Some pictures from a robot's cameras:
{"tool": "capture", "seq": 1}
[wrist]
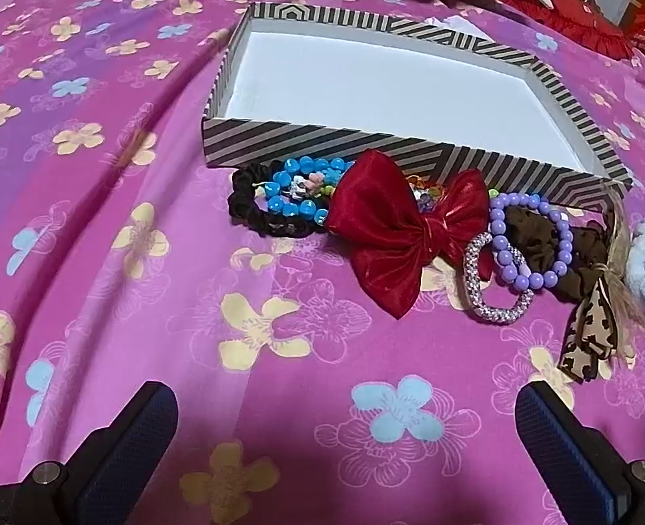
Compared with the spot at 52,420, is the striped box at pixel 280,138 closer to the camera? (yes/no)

no

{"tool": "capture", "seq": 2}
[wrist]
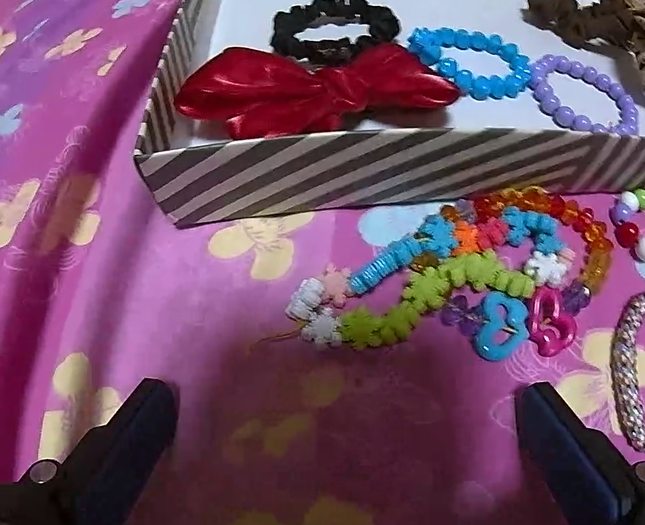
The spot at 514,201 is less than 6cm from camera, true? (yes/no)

no

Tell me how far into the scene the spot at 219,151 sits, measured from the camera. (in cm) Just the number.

11.2

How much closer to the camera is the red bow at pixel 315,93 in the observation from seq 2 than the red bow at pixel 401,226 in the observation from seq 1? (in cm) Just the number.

6.2

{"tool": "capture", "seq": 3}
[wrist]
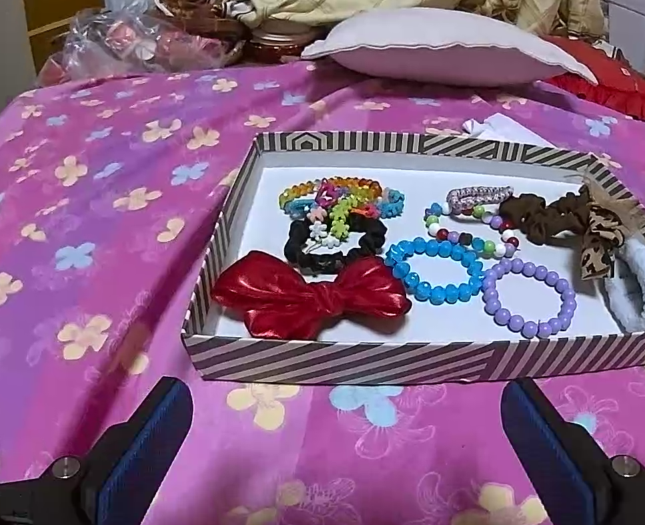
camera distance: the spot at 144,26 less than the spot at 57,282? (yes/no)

no

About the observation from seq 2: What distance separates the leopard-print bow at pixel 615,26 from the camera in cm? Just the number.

17.9

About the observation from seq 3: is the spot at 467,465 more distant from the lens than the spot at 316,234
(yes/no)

no

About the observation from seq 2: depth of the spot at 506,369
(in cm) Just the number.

11.5

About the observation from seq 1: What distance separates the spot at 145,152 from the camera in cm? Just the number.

25.6

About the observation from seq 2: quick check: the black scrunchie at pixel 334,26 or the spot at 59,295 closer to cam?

spot at 59,295

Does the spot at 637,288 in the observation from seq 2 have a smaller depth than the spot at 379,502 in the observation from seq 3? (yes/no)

yes

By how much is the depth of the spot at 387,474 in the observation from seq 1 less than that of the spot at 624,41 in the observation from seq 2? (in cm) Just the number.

3.5

